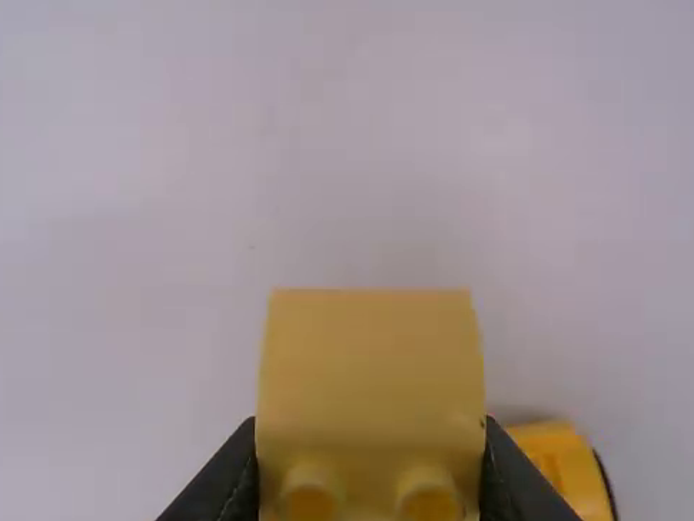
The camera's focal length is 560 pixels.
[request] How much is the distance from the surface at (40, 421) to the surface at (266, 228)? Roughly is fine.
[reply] about 12 cm
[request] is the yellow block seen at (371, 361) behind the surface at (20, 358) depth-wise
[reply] no
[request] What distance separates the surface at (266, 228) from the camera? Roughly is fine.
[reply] about 20 cm
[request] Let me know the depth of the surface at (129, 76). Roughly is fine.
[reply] about 20 cm
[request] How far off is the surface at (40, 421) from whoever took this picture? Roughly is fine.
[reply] about 22 cm
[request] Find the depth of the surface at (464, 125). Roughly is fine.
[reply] about 19 cm
